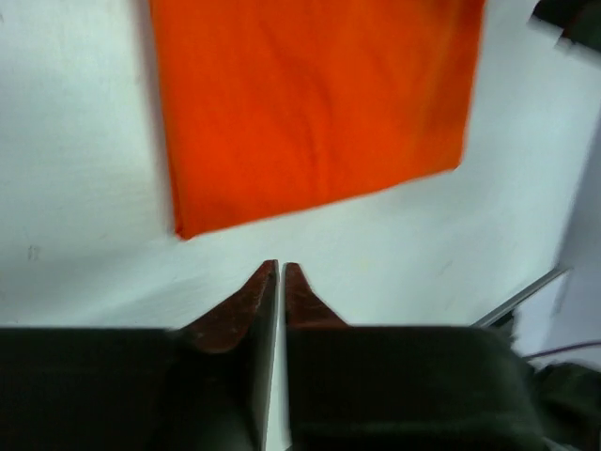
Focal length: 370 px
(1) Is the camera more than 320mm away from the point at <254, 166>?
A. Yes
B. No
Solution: B
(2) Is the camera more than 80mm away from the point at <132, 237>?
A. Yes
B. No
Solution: A
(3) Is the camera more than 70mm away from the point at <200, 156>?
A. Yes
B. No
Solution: A
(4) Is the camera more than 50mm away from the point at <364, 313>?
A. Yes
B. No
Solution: A
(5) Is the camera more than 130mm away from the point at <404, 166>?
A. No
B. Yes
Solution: B
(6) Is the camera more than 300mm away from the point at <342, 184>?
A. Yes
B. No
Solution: B
